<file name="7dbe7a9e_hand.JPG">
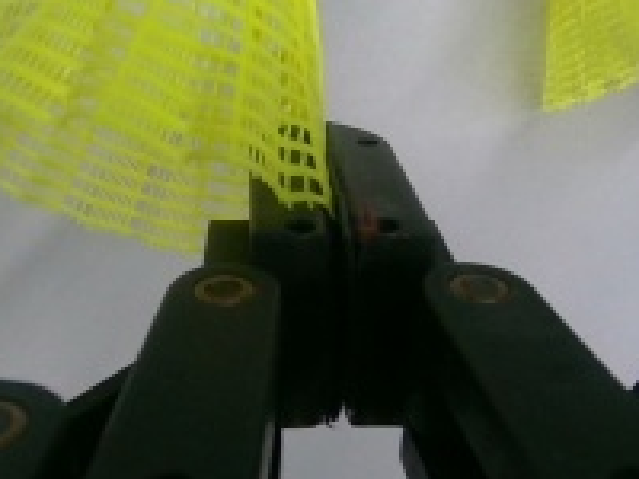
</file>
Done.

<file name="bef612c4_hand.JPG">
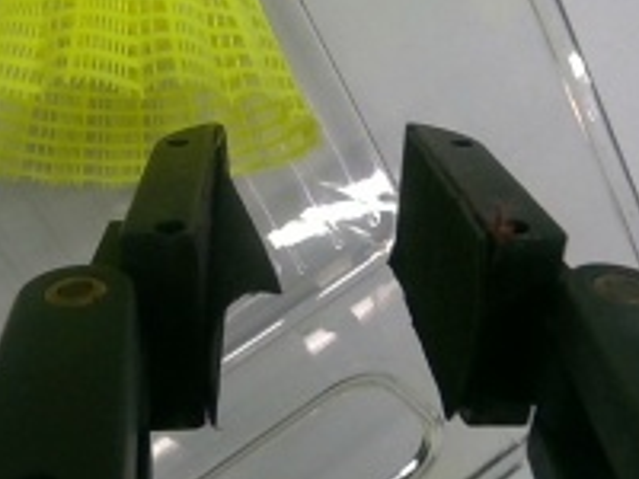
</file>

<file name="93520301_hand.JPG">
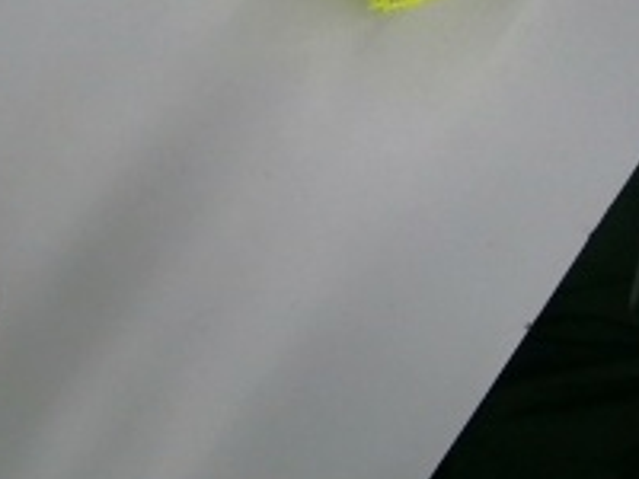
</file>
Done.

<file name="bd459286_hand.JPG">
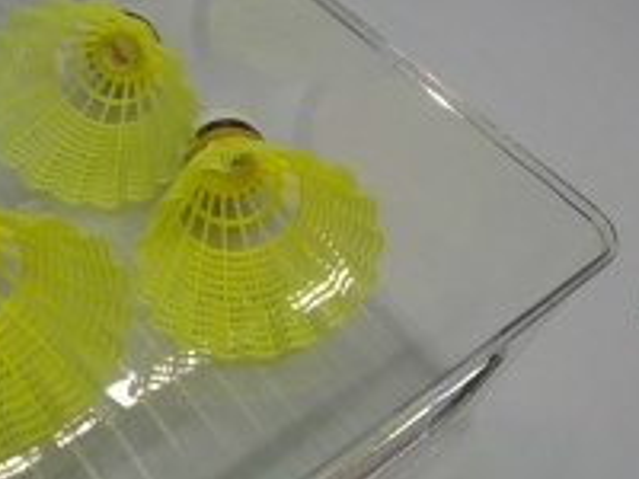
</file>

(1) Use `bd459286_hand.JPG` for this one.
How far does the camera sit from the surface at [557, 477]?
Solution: Approx. 199 mm
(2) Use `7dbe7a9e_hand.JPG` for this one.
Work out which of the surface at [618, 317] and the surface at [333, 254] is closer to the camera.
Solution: The surface at [333, 254]
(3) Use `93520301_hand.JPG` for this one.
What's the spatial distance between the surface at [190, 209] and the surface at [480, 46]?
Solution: Approx. 101 mm
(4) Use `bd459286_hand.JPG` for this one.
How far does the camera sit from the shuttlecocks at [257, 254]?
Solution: Approx. 199 mm
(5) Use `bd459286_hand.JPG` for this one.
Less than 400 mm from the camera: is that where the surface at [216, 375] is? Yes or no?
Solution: Yes
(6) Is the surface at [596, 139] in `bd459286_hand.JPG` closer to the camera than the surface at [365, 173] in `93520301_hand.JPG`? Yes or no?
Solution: No
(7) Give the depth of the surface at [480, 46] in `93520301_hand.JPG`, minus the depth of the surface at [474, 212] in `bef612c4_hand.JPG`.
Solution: 128 mm
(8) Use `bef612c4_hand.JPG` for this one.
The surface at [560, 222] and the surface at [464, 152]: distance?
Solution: Approx. 97 mm
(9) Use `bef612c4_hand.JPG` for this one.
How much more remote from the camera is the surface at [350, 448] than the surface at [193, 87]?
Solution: Approx. 93 mm
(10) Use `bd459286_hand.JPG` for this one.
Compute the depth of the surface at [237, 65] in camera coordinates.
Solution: Approx. 289 mm
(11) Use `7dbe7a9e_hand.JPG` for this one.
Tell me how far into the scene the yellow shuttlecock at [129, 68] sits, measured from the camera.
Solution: Approx. 96 mm
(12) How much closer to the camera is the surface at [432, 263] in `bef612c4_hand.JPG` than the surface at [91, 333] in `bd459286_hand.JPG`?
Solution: 84 mm
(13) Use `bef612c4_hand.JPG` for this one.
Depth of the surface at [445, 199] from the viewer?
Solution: Approx. 93 mm
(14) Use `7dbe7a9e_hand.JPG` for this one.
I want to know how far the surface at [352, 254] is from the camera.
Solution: Approx. 89 mm
